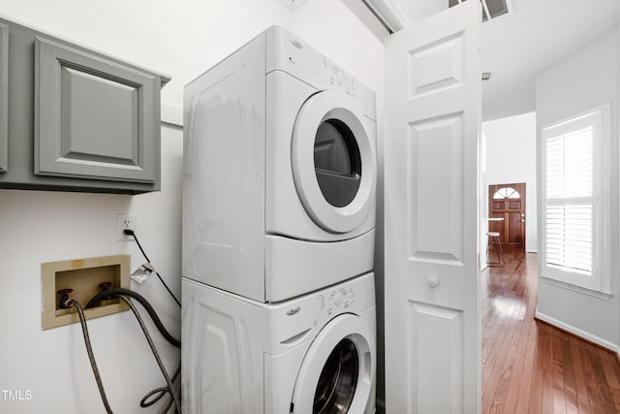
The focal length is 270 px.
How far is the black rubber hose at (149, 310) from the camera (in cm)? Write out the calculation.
Edges: (87, 302), (181, 342)
True size: about 42.5 cm
Size in the image = sqrt((181 - 87)^2 + (342 - 302)^2) = 102 px
Distance from the camera = focal length * true size / size in the image = 270 * 42.5 / 102 = 112.5 cm
